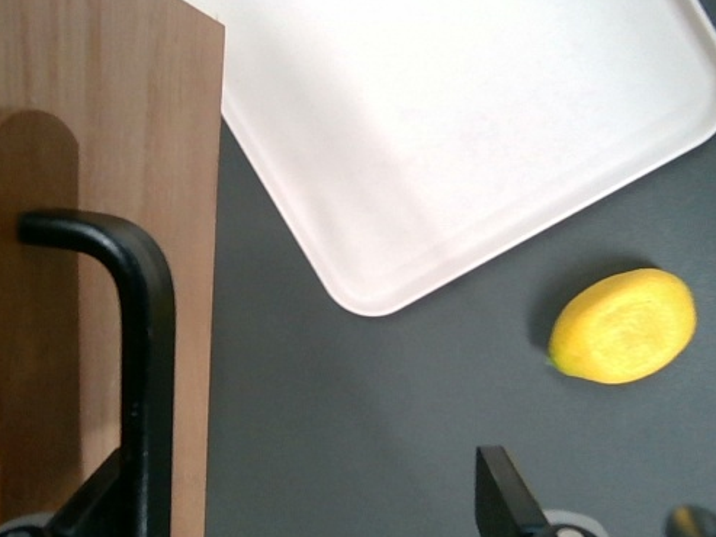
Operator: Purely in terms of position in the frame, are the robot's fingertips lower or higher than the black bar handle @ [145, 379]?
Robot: lower
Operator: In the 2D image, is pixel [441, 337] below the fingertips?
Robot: no
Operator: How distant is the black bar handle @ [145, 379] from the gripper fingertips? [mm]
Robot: 55
